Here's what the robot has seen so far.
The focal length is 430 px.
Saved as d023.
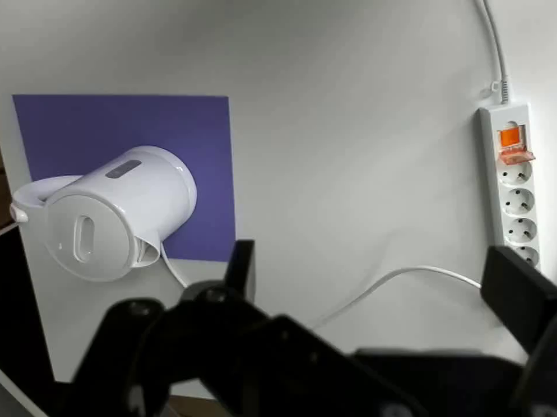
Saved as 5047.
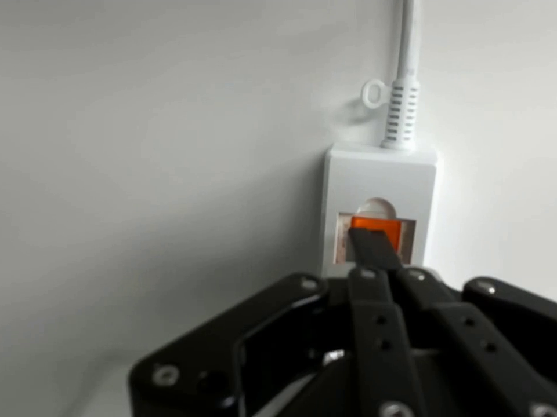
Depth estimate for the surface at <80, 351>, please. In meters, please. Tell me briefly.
The surface at <80, 351> sits about 0.304 meters away.
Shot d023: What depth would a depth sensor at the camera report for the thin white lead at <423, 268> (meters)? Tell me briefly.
The depth is 0.646 meters.
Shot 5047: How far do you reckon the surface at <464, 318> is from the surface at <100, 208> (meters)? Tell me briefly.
roughly 0.228 meters
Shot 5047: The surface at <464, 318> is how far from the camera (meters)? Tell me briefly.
0.098 meters from the camera.
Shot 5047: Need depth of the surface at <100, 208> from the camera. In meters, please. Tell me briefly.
Roughly 0.266 meters from the viewpoint.
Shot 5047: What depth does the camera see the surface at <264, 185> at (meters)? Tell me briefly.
Its depth is about 0.236 meters.
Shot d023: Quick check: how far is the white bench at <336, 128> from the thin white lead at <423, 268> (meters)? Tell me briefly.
0.255 meters
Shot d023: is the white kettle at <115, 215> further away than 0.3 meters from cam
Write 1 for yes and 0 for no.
1
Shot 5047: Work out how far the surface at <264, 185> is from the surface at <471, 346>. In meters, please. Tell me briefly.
The distance is about 0.160 meters.
